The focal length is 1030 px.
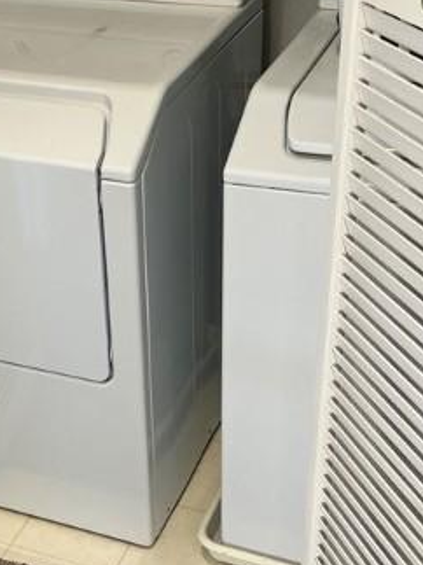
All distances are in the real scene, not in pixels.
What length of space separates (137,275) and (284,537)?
0.61 metres

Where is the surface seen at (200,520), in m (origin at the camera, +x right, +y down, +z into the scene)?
(-0.02, 0.51, 2.17)

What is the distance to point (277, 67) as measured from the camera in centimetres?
185

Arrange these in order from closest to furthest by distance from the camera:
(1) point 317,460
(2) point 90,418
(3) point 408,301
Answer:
(3) point 408,301 < (1) point 317,460 < (2) point 90,418

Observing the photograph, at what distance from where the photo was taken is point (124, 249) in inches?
69.1

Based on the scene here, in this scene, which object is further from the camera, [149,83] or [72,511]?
[72,511]

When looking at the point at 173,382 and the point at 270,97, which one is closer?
the point at 270,97

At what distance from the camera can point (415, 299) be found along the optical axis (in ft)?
4.40

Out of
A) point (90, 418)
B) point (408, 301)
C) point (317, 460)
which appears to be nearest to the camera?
point (408, 301)

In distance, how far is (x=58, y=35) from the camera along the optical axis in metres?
2.01

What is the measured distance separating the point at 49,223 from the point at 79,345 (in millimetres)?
246

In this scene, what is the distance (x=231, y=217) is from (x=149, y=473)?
576 millimetres

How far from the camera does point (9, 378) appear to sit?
199 cm

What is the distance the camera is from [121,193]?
67.1 inches

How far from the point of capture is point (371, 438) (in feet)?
4.95

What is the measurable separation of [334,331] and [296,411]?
33 cm

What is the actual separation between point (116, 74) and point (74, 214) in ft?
0.87

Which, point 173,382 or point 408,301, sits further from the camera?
point 173,382

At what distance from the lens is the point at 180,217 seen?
193cm

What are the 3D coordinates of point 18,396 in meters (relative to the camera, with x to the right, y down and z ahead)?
(-0.38, 0.23, 2.00)

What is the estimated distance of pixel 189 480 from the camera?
227 cm

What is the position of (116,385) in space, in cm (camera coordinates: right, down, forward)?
(-18, 19, 191)

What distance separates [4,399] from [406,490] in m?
0.90
